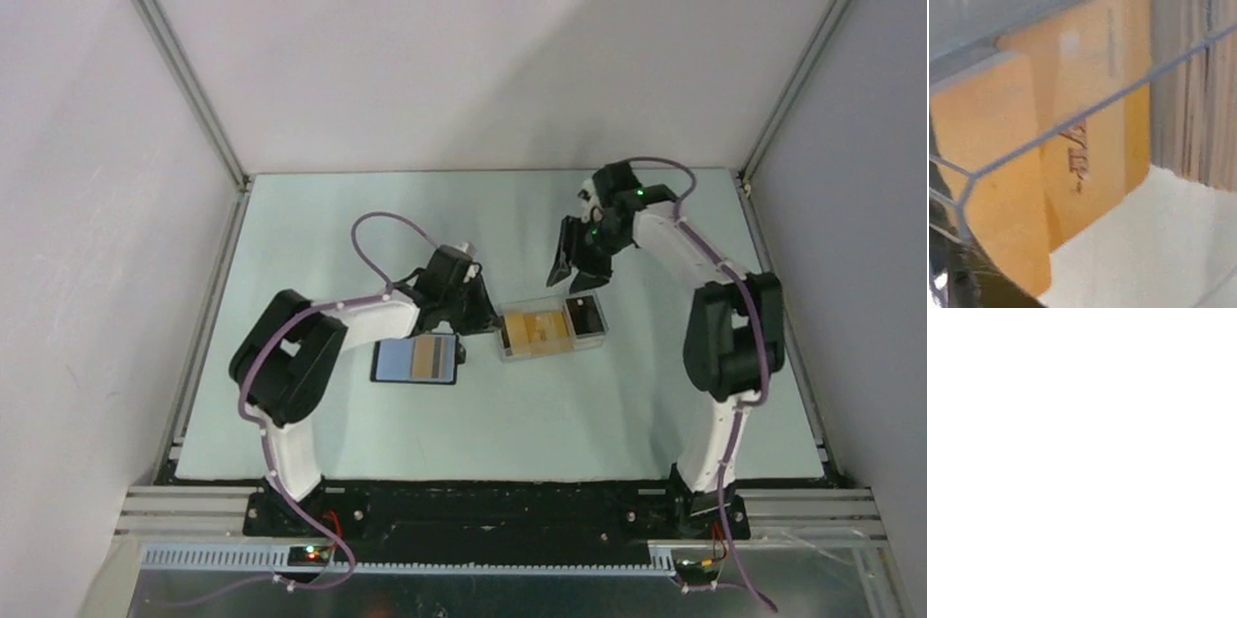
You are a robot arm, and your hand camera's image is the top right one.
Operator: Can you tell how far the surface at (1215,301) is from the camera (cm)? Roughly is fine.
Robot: 39 centimetres.
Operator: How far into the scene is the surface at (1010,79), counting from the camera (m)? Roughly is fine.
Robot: 0.17 metres.
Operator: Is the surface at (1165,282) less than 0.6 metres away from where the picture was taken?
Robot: Yes.
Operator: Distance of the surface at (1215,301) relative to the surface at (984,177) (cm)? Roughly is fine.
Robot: 27 centimetres.
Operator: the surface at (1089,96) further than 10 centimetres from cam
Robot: Yes.
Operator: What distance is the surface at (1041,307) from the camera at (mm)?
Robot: 95 millimetres.
